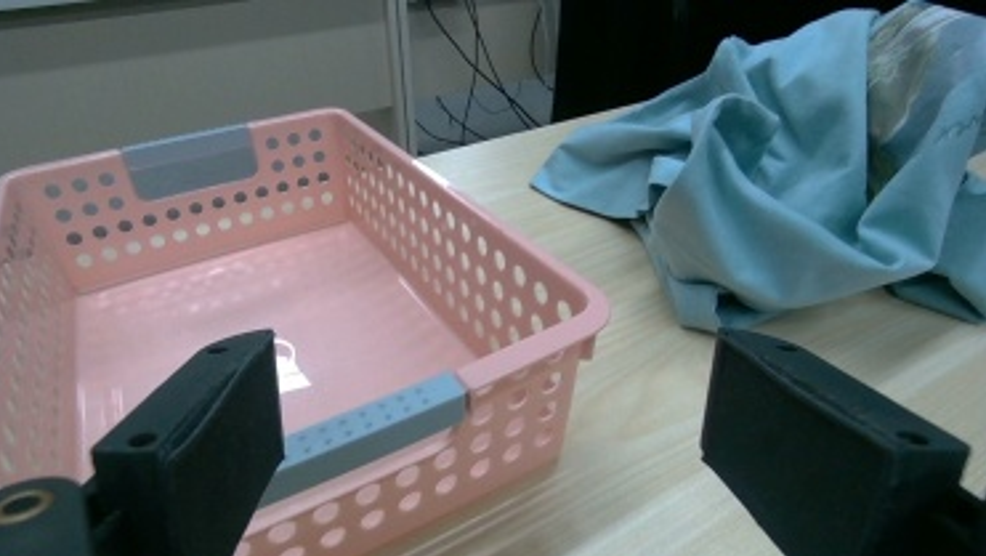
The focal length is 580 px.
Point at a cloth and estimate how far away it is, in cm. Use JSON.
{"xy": [801, 187], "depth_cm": 32.7}
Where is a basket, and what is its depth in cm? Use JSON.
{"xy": [469, 267], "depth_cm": 28.3}
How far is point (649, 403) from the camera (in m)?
0.28
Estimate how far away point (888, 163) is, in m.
0.30
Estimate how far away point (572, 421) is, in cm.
27.0
